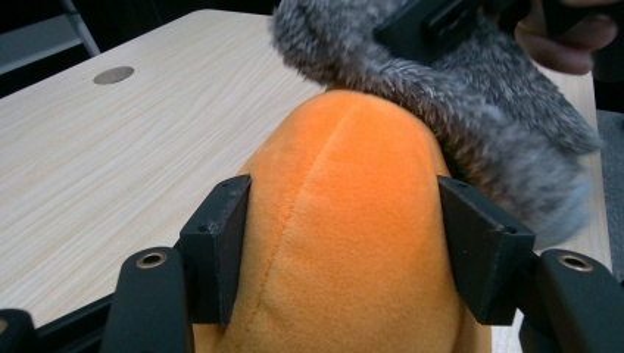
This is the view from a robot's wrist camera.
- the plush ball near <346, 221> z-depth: 7.9 cm
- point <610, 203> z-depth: 22.1 cm
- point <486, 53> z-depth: 12.8 cm
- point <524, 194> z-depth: 11.6 cm
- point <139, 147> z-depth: 29.3 cm
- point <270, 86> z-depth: 35.8 cm
